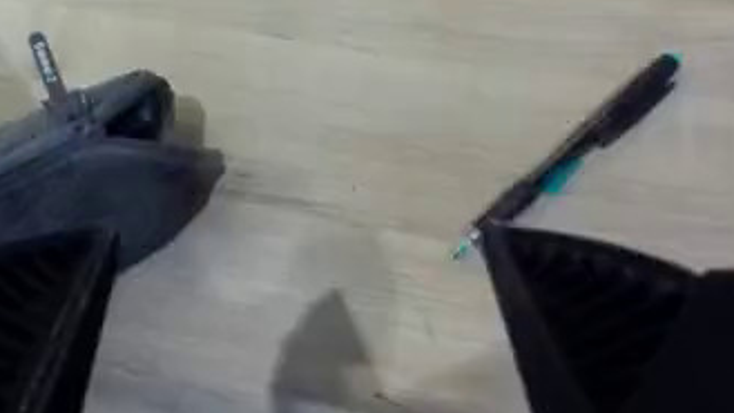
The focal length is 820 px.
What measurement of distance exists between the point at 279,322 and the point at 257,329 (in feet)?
0.038

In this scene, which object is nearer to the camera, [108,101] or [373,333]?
[108,101]

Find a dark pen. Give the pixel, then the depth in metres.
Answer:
(574,148), 0.406 metres

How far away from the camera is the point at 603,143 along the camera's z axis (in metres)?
0.406

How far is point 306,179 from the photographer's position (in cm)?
41.7

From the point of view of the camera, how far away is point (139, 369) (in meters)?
0.404

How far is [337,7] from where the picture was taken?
1.420 feet

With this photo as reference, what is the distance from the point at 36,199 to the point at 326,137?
14.7cm

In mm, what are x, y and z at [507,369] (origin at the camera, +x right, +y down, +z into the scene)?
(65, 76, 394)

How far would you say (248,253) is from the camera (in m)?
0.412

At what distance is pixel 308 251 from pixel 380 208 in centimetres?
4.2

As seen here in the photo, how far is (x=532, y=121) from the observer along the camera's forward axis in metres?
0.415

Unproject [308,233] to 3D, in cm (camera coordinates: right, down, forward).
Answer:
(-3.0, 1.3, 41.2)

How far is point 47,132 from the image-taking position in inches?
13.46

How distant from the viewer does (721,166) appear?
15.95 inches

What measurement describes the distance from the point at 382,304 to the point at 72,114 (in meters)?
0.171

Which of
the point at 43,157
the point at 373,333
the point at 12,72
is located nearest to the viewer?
the point at 43,157

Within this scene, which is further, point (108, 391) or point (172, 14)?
point (172, 14)
